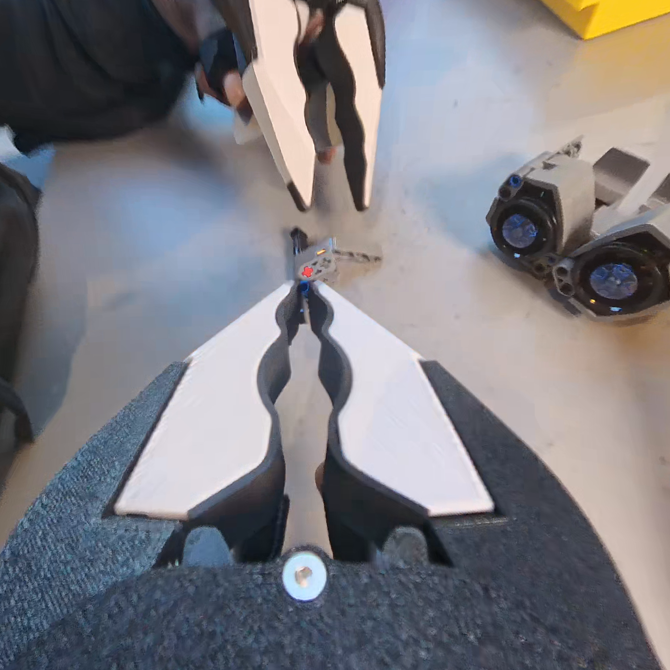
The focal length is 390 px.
Distance of the spot at pixel column 420, row 110 from the lens?
[1] 26.7 centimetres
[2] 45.0 centimetres
[3] 15.9 centimetres
[1]
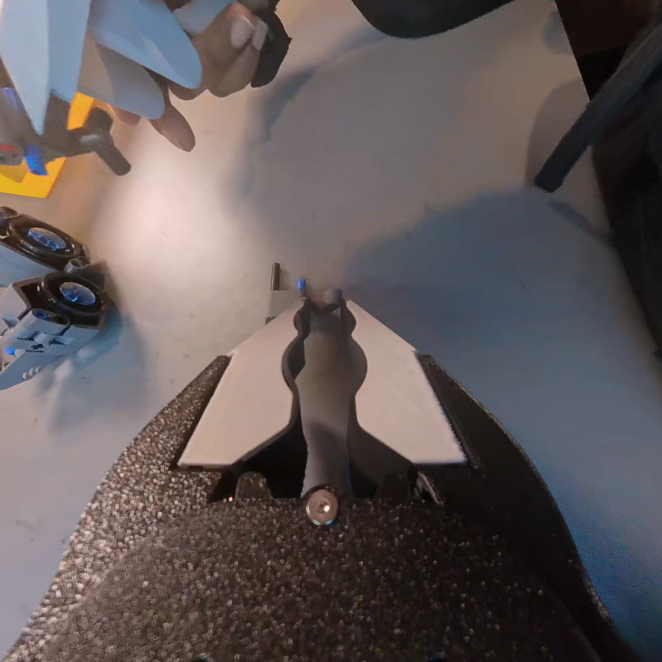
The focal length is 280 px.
Distance of the grey table at column 430, row 179 from the lens?
[1] 17.3 centimetres
[2] 10.6 centimetres
[3] 6.5 centimetres
[1]
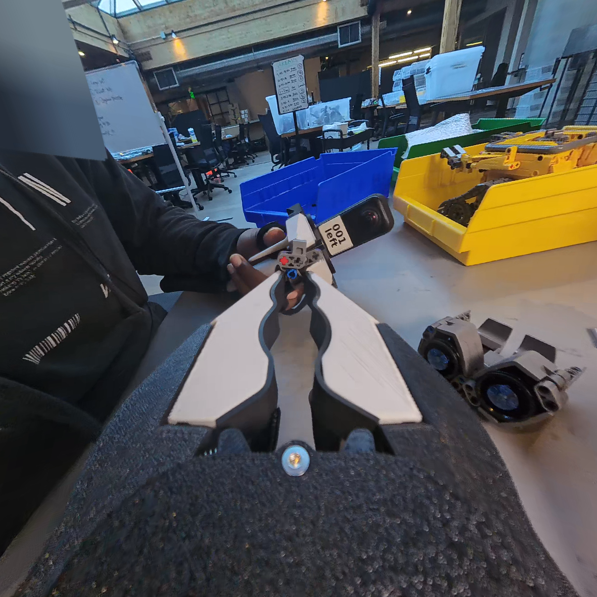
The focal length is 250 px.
Distance of the spot at pixel column 258, row 319 from the lens?
[1] 9.7 centimetres
[2] 16.8 centimetres
[1]
